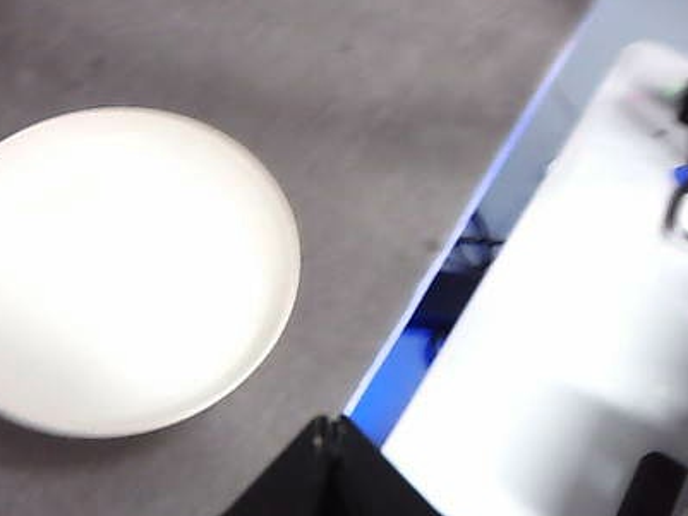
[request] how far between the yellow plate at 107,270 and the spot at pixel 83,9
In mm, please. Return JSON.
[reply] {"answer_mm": 200}
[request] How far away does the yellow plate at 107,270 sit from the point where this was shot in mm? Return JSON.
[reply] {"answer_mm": 442}
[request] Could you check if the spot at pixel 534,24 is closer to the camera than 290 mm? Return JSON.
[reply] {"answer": false}
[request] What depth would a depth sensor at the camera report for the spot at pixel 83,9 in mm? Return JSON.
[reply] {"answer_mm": 531}
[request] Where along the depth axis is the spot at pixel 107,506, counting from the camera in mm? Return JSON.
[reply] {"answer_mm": 388}
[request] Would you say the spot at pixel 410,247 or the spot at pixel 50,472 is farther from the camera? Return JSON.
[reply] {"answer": "spot at pixel 410,247"}
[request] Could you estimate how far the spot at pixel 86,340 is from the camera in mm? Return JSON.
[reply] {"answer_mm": 421}
